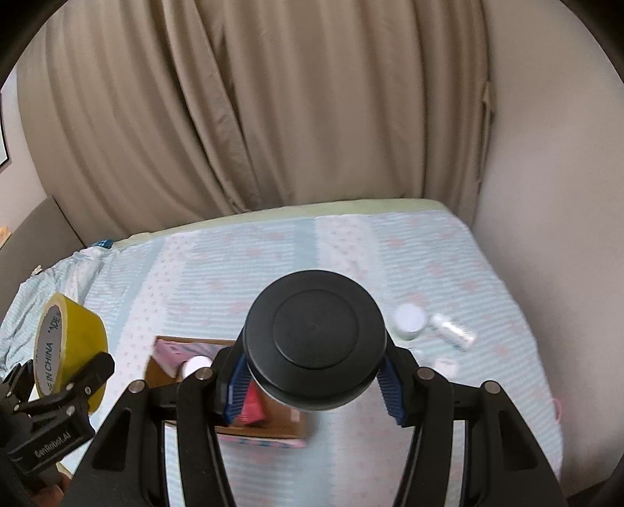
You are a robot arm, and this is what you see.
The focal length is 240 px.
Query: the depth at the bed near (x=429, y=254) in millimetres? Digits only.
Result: 597
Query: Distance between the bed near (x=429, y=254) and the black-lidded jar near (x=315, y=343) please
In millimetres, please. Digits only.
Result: 604
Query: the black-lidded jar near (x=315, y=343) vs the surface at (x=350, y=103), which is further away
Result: surface at (x=350, y=103)
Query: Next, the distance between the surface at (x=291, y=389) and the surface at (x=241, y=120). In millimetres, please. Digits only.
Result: 836
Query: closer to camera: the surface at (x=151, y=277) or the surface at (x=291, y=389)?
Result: surface at (x=291, y=389)
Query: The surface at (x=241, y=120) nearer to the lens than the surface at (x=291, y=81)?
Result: no
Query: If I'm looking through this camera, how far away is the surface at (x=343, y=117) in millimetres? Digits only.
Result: 628
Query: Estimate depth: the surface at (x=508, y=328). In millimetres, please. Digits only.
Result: 397
